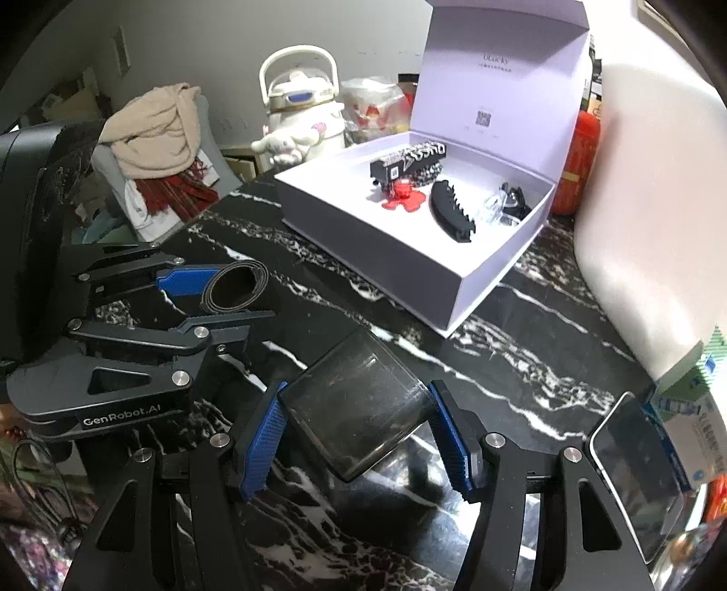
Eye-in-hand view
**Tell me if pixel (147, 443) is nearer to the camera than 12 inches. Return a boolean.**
True

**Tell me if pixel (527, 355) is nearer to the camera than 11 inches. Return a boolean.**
True

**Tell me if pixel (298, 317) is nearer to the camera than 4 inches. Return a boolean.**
False

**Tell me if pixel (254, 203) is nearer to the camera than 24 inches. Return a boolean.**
True

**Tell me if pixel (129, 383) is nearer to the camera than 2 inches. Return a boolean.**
False

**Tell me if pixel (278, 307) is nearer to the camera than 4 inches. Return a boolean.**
False

